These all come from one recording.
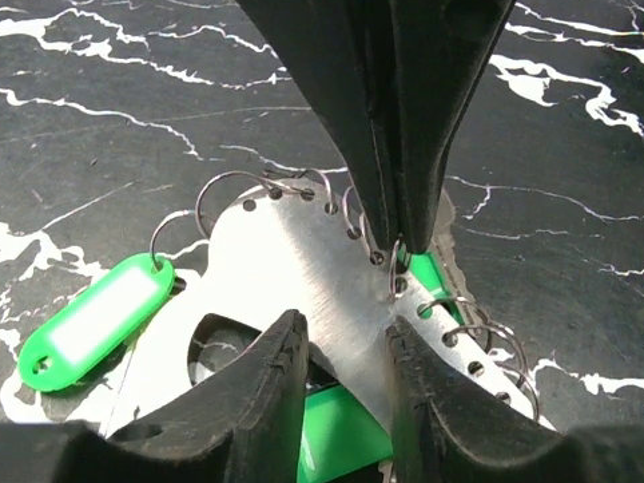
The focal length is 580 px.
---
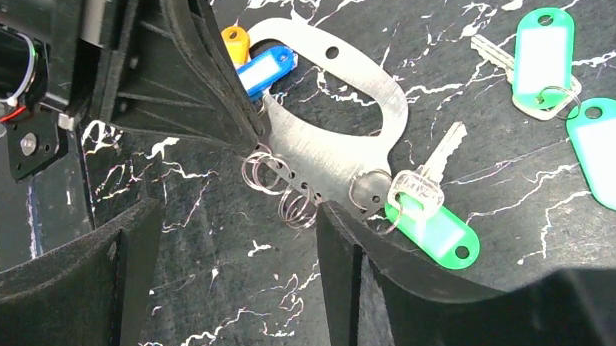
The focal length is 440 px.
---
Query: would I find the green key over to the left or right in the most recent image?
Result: right
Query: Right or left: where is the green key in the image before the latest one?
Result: left
